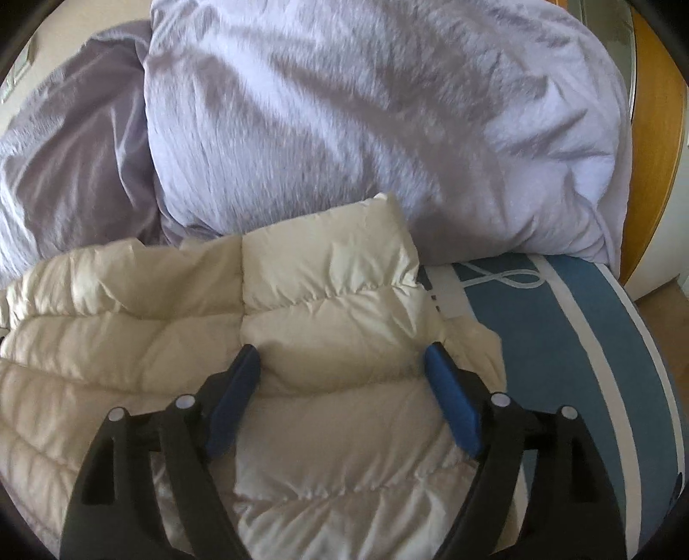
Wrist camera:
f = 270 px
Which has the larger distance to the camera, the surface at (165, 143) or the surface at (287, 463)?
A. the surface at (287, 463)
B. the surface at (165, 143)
B. the surface at (165, 143)
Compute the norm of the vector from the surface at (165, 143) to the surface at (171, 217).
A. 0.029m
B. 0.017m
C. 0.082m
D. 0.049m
C. 0.082m
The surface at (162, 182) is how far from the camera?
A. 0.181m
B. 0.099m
A. 0.181m
